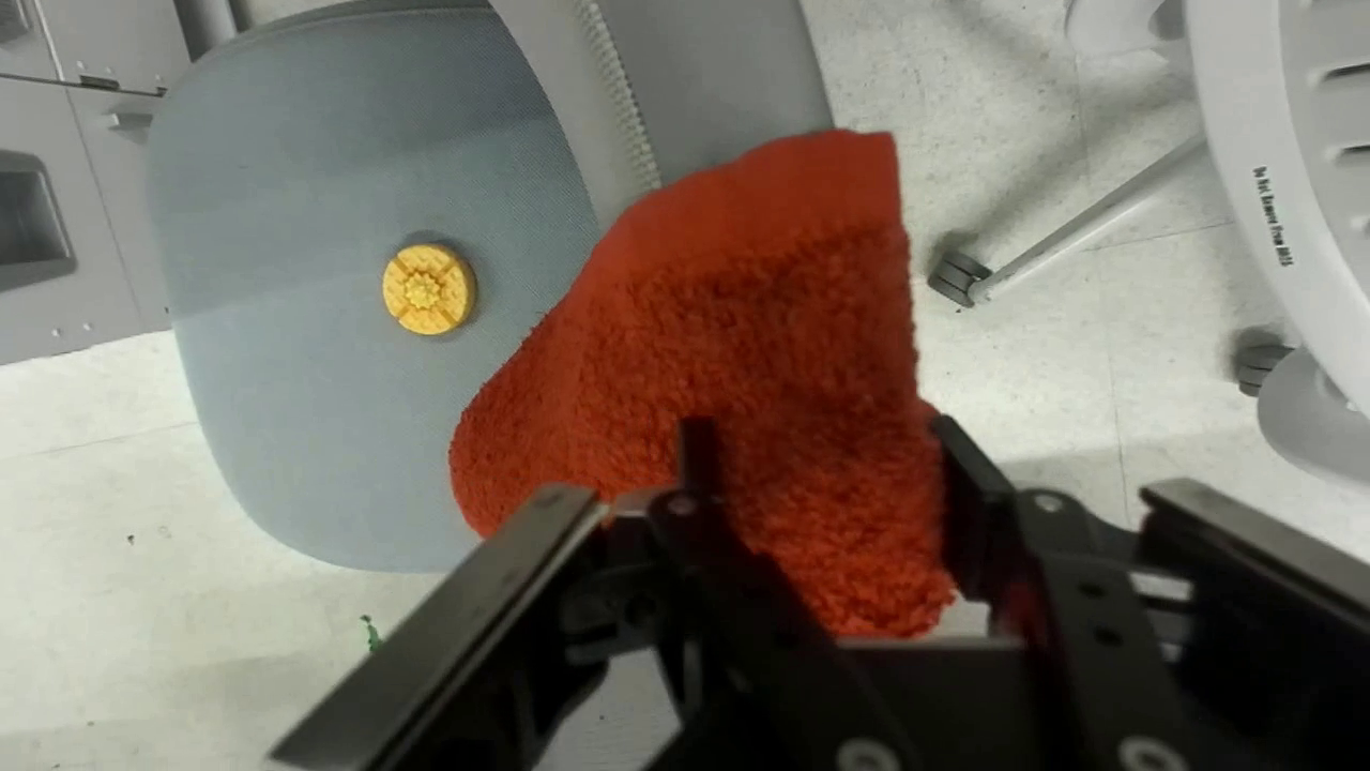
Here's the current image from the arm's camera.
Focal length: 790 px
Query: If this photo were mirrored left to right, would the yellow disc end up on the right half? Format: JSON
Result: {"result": "yes"}
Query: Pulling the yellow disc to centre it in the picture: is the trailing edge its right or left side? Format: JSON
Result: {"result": "left"}
